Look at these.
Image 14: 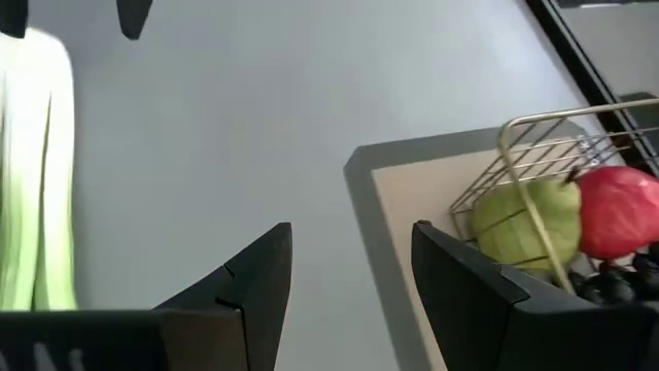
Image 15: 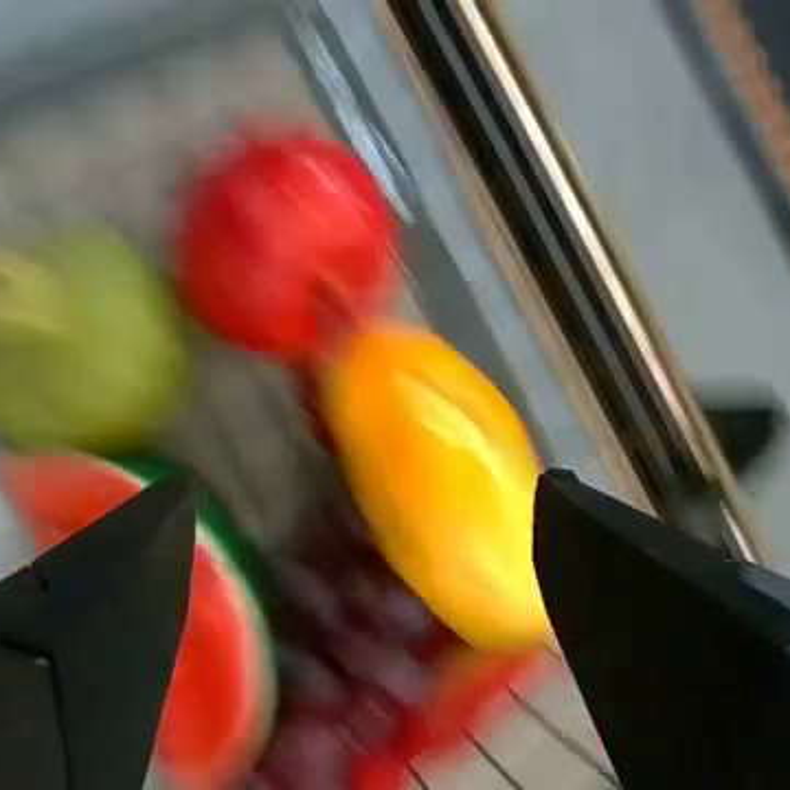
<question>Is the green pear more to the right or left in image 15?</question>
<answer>left</answer>
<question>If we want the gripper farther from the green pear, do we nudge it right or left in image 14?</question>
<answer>left</answer>
